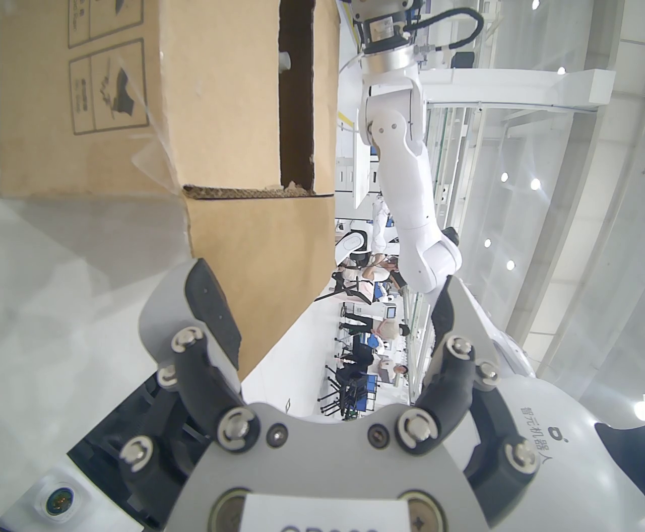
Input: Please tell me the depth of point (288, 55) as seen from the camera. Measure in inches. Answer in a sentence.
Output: Looking through the camera, point (288, 55) is about 10.3 inches away.
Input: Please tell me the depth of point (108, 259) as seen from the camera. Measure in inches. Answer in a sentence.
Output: The depth at point (108, 259) is 8.5 inches.
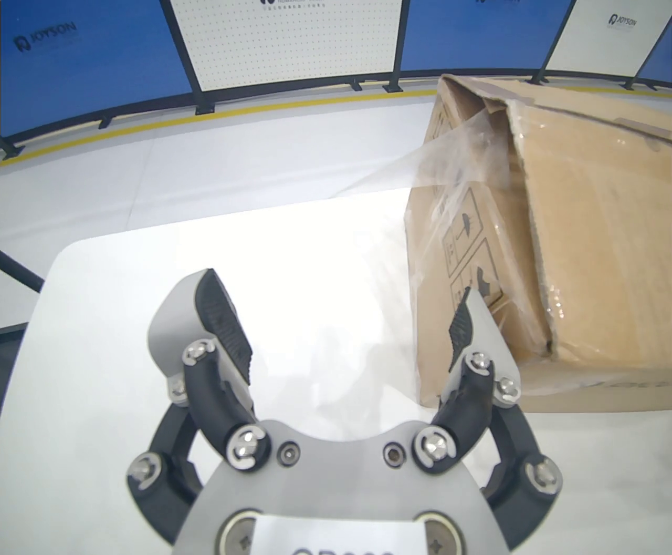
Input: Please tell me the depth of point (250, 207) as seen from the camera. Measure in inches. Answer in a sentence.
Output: Looking through the camera, point (250, 207) is about 49.3 inches away.
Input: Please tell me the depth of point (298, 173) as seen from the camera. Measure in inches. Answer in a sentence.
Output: The depth at point (298, 173) is 55.4 inches.
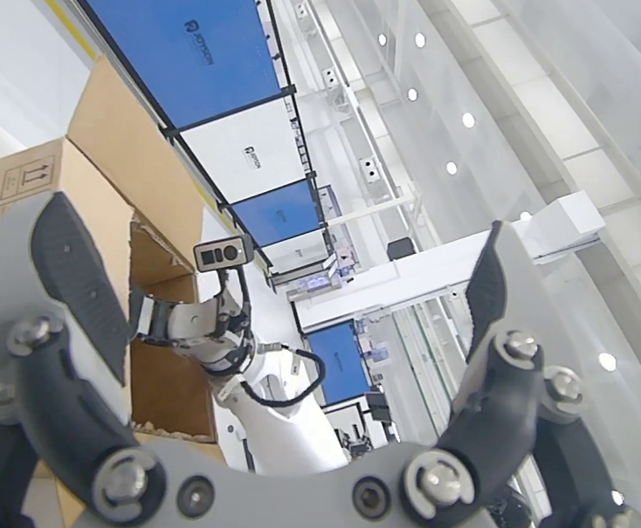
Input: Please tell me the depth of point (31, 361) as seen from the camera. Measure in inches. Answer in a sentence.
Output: Looking through the camera, point (31, 361) is about 2.8 inches away.
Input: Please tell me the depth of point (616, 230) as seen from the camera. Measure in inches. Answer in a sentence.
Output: The depth at point (616, 230) is 169.8 inches.
